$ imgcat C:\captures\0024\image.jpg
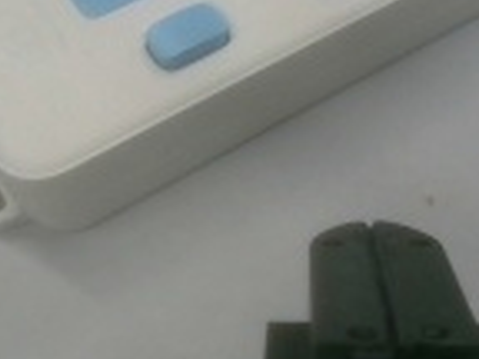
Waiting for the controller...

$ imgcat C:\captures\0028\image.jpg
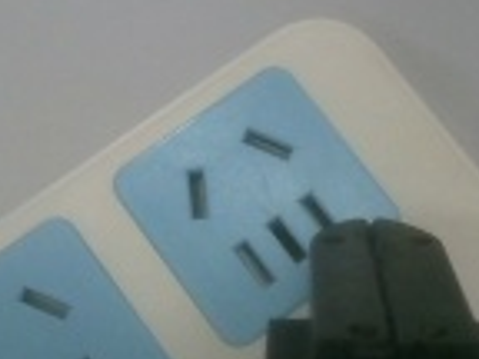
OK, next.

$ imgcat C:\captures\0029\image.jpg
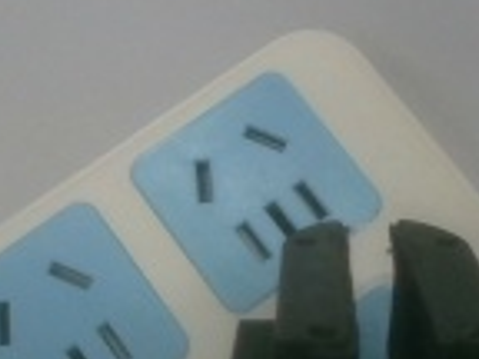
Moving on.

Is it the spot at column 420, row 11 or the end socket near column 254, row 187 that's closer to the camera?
The end socket near column 254, row 187 is nearer the lens.
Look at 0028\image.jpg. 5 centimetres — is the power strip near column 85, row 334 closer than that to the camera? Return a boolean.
False
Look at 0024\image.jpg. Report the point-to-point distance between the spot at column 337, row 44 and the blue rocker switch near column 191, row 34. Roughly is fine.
It's about 4 centimetres.
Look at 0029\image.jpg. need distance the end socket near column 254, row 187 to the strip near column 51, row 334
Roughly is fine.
Approximately 4 centimetres.
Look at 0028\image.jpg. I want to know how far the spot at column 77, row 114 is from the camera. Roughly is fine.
About 15 centimetres.
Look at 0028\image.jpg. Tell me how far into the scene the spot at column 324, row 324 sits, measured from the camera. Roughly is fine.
8 centimetres or so.
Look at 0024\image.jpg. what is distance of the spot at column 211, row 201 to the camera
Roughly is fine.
Looks like 18 centimetres.
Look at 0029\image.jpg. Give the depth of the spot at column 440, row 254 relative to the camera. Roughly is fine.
Depth: 9 centimetres.
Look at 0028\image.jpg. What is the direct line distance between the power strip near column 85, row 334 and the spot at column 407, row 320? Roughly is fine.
approx 5 centimetres
